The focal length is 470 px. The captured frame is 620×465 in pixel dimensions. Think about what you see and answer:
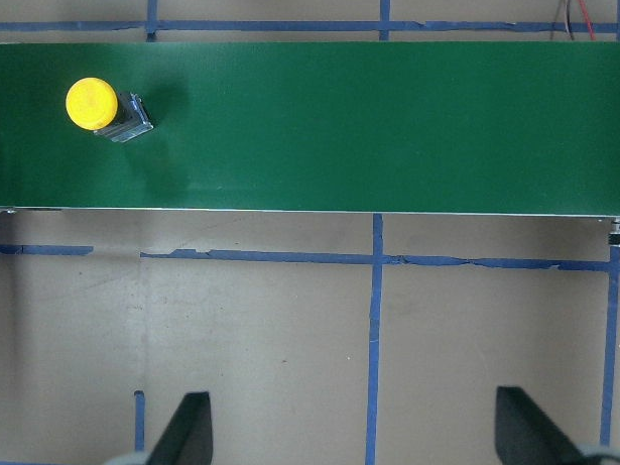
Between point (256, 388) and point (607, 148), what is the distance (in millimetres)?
401

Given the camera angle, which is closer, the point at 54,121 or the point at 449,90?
the point at 449,90

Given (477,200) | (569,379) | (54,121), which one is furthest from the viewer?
(569,379)

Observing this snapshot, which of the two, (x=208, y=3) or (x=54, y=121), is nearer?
(x=54, y=121)

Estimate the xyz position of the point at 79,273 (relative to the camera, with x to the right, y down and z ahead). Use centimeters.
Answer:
(-24.6, 4.4, 50.1)

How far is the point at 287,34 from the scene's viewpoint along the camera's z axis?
475mm

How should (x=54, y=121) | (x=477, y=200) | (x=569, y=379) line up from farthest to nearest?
(x=569, y=379)
(x=54, y=121)
(x=477, y=200)

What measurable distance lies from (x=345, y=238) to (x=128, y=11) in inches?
12.86

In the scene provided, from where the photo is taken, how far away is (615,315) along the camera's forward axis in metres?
0.461

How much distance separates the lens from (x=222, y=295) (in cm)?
49.1

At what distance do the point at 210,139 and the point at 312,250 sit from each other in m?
0.151

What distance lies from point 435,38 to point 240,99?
0.209m

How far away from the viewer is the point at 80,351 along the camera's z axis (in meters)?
0.504

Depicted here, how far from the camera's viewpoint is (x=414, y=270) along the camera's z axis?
47.4 centimetres

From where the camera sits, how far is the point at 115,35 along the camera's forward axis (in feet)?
1.602

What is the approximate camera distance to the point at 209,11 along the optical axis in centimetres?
48.0

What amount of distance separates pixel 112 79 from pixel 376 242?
0.958 ft

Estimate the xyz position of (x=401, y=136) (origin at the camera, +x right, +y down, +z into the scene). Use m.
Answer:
(0.079, -0.083, 0.400)

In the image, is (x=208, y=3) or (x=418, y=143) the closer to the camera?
(x=418, y=143)

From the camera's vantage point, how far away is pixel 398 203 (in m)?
0.400

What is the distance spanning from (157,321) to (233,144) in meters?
0.213

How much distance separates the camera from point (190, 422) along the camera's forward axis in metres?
0.126

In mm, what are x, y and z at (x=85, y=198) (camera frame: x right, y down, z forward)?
(-203, -31, 424)
